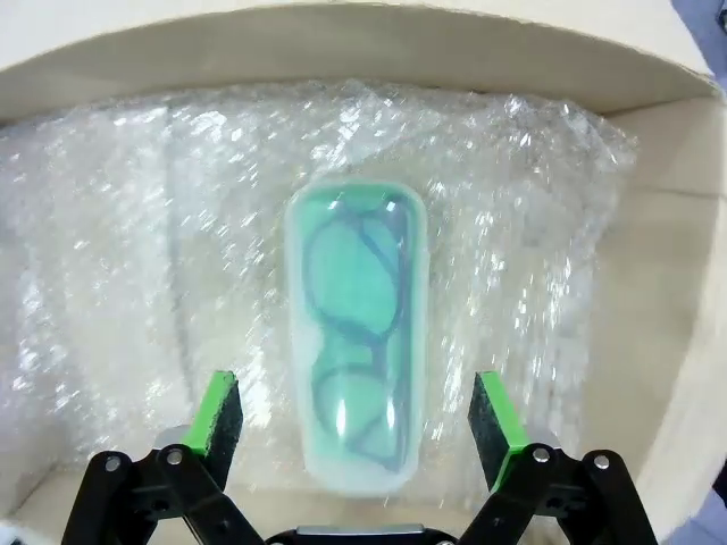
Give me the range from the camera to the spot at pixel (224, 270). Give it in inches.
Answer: Roughly 7.9in
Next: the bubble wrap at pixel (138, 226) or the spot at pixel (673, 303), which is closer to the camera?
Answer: The spot at pixel (673, 303)
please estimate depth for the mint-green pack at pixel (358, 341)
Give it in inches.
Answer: Roughly 7.5in
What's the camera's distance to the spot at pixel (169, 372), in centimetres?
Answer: Roughly 21.5cm
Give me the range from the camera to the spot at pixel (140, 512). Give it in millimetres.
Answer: Roughly 82mm
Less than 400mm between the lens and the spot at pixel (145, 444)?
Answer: Yes
